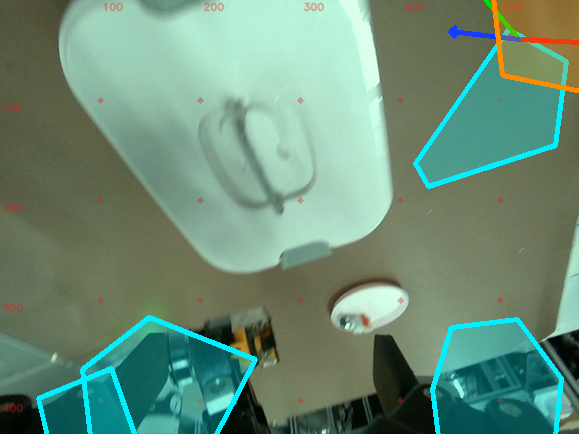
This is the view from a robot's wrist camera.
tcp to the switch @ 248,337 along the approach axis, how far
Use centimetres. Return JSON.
{"estimate_cm": 6.9}
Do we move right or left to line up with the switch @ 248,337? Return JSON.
{"estimate": "left"}
